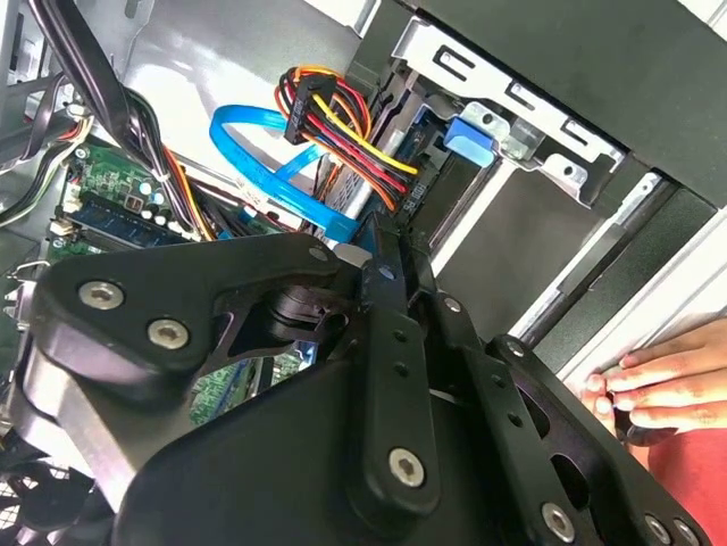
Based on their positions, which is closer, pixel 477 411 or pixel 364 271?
pixel 477 411

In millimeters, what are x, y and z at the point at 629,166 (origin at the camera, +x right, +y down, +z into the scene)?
(88, -34, 146)

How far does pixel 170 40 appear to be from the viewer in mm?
271

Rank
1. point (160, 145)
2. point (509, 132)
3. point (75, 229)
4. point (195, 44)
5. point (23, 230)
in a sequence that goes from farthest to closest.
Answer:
point (23, 230)
point (75, 229)
point (195, 44)
point (160, 145)
point (509, 132)

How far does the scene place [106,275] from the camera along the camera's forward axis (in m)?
0.08

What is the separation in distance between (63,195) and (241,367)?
0.18 meters

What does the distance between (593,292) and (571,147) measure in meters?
0.06

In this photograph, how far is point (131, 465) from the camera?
0.06 metres

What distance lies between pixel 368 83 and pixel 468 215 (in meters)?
0.06

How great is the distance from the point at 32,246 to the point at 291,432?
338 millimetres

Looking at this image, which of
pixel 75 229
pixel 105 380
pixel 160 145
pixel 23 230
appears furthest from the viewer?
pixel 23 230

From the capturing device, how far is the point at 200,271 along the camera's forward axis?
8.8 centimetres

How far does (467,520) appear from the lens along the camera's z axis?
7.1 cm

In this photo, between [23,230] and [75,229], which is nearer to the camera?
[75,229]

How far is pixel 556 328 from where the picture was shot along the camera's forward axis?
17.3 centimetres

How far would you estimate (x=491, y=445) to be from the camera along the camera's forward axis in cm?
8.1

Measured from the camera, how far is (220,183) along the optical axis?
1.034ft

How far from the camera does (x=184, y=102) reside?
11.43 inches

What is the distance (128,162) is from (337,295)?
9.59 inches

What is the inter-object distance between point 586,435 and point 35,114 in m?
0.26

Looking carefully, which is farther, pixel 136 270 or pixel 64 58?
pixel 64 58

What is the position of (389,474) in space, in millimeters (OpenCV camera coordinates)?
(4, 29, 64)

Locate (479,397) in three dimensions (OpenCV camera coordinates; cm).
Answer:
(2.4, 2.6, 9.0)
